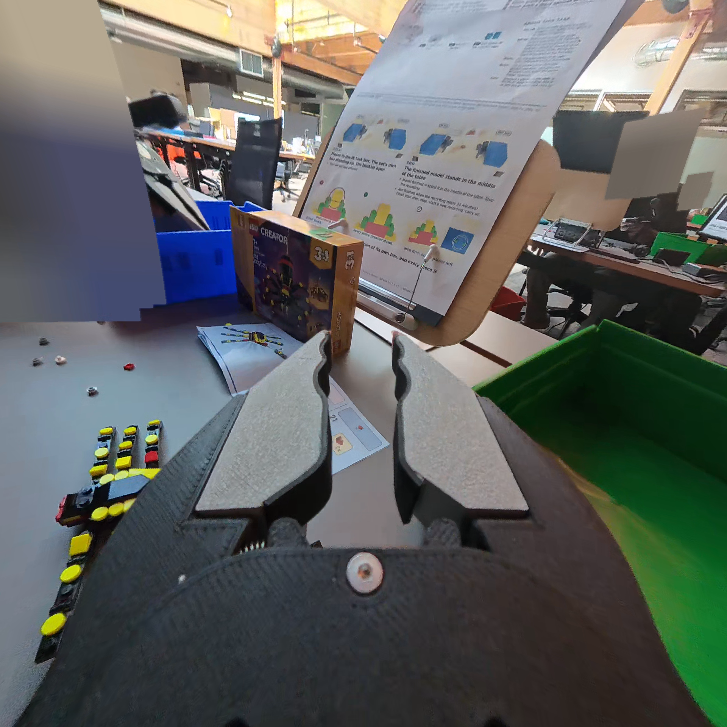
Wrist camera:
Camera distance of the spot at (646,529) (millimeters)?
250 mm
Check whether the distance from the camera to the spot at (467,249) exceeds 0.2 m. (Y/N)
Y
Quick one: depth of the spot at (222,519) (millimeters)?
62 mm
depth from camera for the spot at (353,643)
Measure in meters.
0.042 m
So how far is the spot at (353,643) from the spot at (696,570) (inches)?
13.0 in
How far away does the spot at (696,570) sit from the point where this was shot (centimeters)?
22.7 cm
